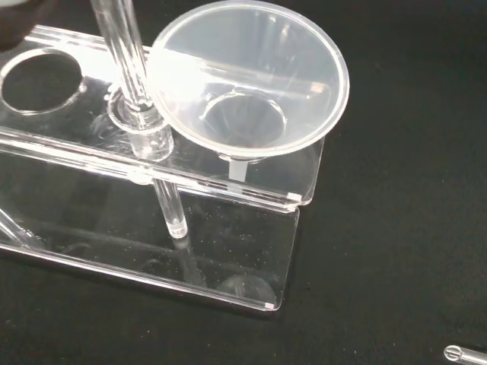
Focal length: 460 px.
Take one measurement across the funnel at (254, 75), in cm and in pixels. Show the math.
Actual size: about 8.7 cm
Edge pixels: (166, 120), (329, 38)
Size in pixels = sqrt((329 - 166)^2 + (120 - 38)^2) = 182 px
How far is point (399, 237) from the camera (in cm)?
40.5
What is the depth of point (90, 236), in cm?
40.2
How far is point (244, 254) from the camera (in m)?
0.393
